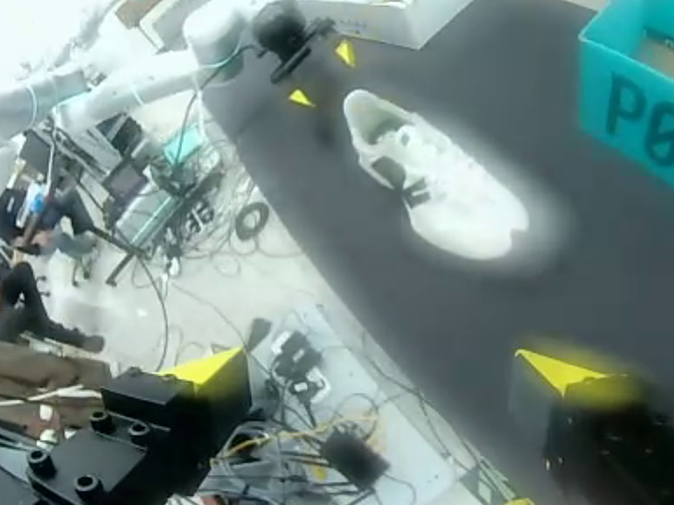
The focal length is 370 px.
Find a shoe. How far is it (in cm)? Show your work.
Position in the image: (440, 173)
Edge pixels: (404, 202), (454, 142)
Apparent span = sqrt((454 - 404)^2 + (202 - 142)^2) = 78 px
True span: about 9.6 cm
Depth = focal length * true span / apparent span = 370 * 9.6 / 78 = 45.5 cm
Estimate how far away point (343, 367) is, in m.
1.096
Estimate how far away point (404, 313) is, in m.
0.437
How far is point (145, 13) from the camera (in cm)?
292.9
